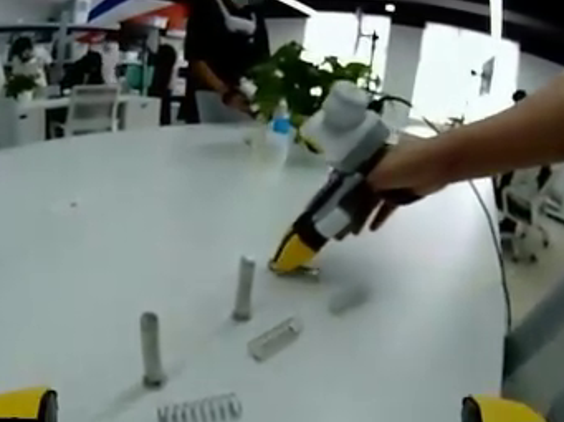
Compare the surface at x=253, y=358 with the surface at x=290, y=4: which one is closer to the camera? the surface at x=253, y=358
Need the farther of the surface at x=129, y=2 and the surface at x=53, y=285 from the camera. the surface at x=129, y=2
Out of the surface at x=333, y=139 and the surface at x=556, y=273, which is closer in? the surface at x=333, y=139
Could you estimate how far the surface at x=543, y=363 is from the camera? 25.6 cm
